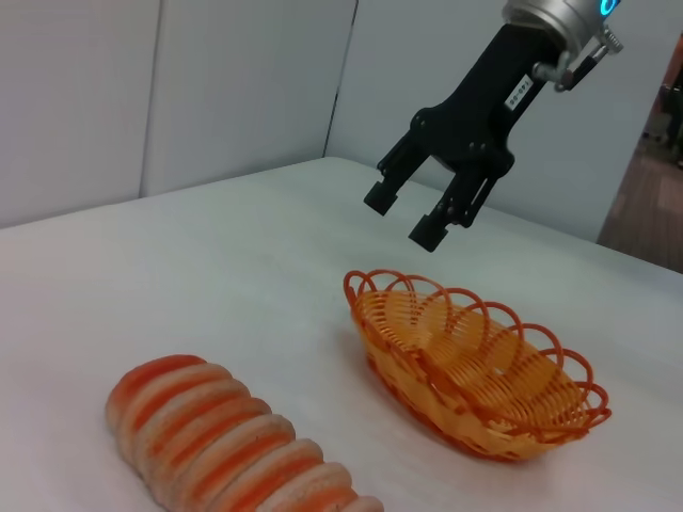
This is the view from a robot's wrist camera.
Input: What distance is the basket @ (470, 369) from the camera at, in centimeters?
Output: 41.1 centimeters
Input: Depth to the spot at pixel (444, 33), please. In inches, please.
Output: 31.7 inches
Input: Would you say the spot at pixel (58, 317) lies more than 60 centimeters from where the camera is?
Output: no
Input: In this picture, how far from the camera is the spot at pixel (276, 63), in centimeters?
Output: 70.8 centimeters
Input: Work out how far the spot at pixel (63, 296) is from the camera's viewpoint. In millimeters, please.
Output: 401 millimeters
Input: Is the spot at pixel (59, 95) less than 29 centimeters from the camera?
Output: no
